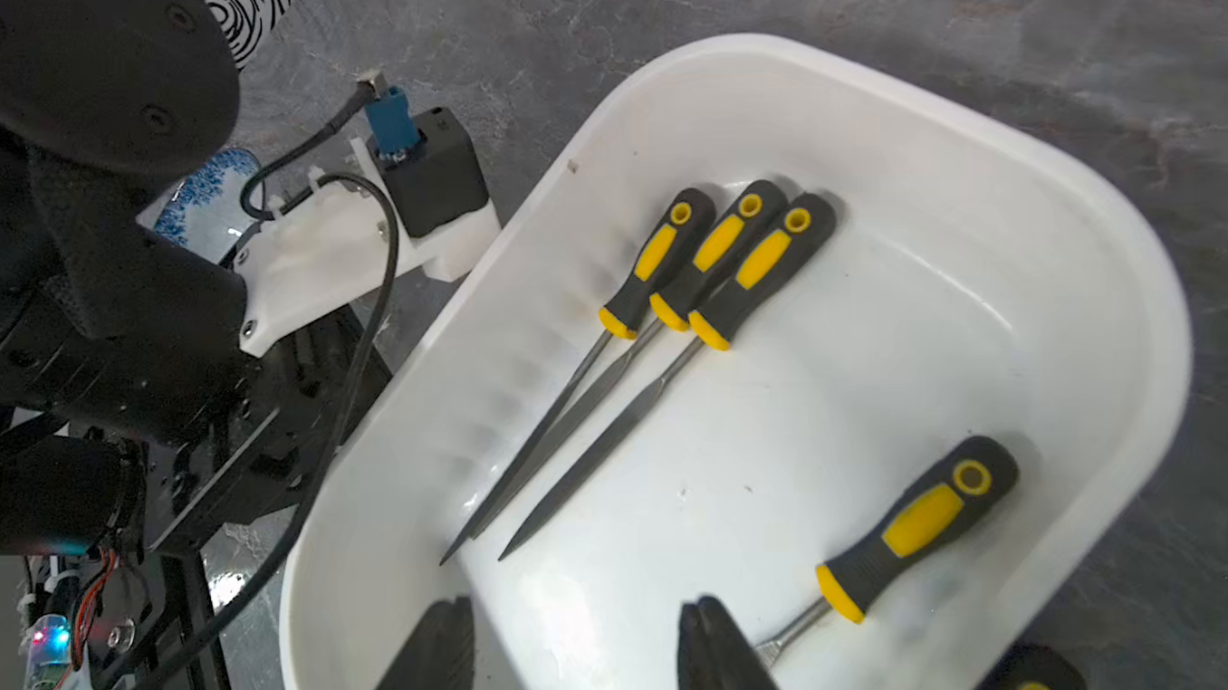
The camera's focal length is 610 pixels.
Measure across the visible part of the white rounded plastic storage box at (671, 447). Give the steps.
Real size ≈ 16.3 cm
Edge pixels: (459, 290), (980, 677)
Size in the image = √((980 − 459)² + (677 − 290)²) = 649 px
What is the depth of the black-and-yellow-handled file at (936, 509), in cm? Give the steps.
Real size ≈ 6.2 cm
Edge pixels: (831, 605), (1005, 448)
Size in the image = √((1005 − 831)² + (605 − 448)²) = 234 px
Depth = focal length × real size ÷ size in the image = 610 × 6.2 ÷ 234 = 16.2 cm
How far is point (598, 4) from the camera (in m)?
0.32
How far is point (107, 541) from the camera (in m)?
0.36
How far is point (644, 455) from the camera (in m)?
0.23
